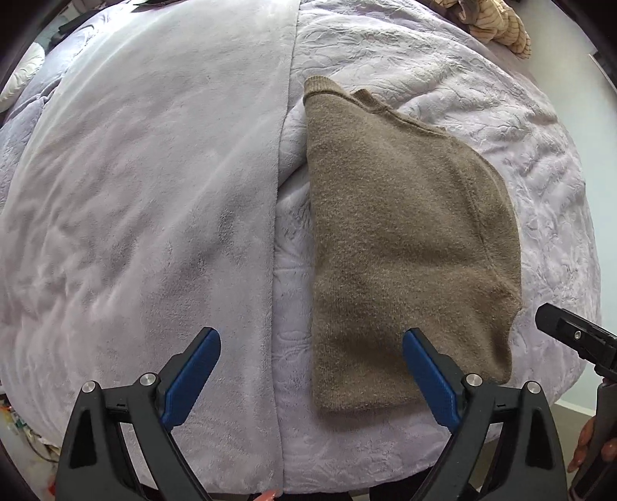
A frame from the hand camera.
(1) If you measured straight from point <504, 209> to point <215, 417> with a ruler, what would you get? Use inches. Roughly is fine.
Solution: 13
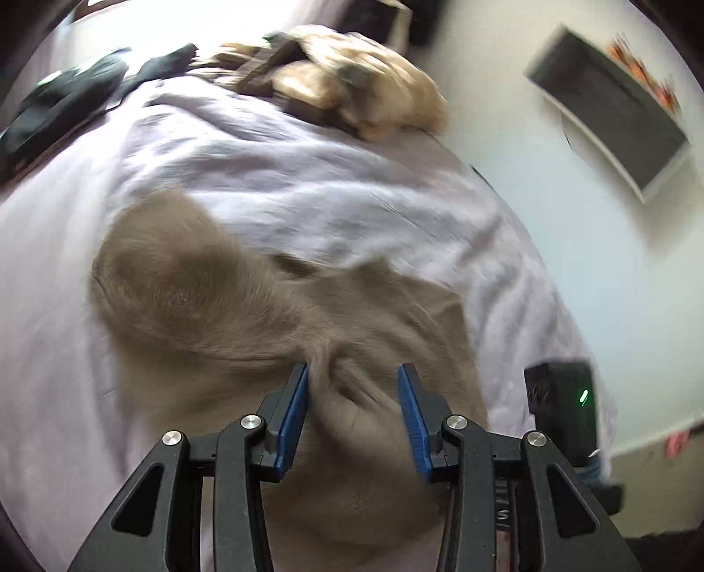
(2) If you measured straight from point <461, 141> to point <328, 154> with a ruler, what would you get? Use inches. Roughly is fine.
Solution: 50
